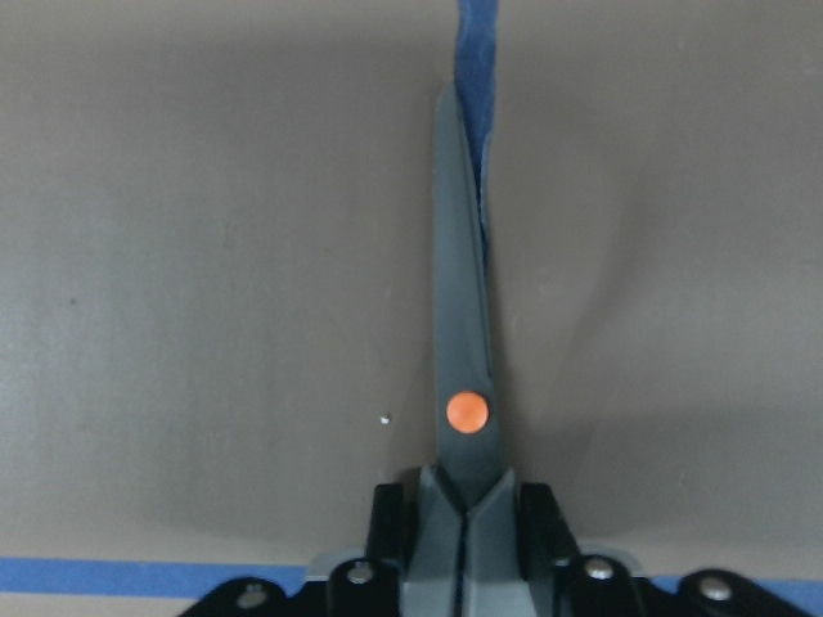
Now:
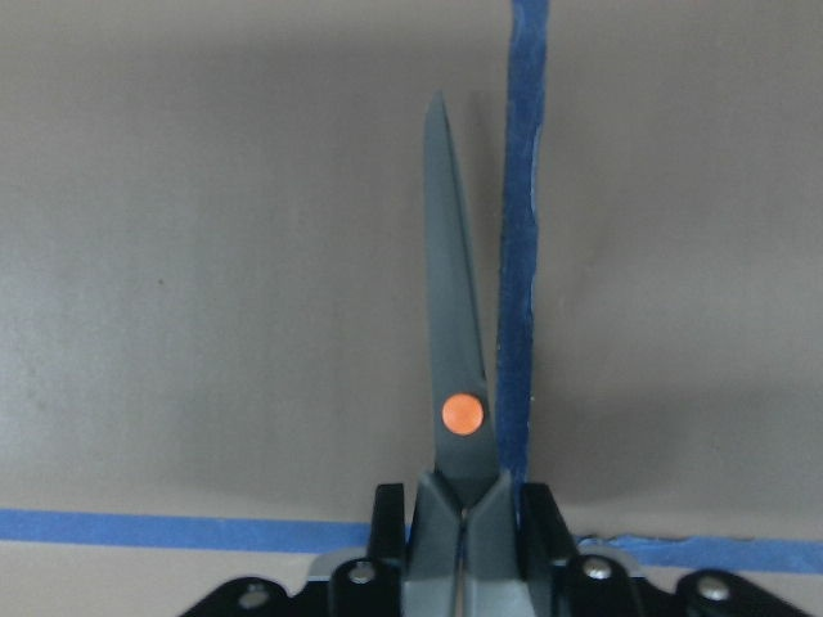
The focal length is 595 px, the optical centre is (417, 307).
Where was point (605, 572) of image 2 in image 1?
on the gripper
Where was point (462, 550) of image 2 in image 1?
moved
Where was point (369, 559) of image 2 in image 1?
on the gripper
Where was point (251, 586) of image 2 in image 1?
on the gripper
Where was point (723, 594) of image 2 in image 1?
on the gripper
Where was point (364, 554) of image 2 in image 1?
on the gripper
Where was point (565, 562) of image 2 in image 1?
on the gripper
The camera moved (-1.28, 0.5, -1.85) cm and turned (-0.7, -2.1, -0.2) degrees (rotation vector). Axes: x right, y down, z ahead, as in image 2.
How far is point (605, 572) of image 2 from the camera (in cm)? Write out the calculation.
In image 1: it moves with the camera, so can't triangulate
Depth ≈ 11.2 cm
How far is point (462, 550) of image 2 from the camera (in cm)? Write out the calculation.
In image 1: it moved, so can't triangulate
Depth ≈ 14.0 cm
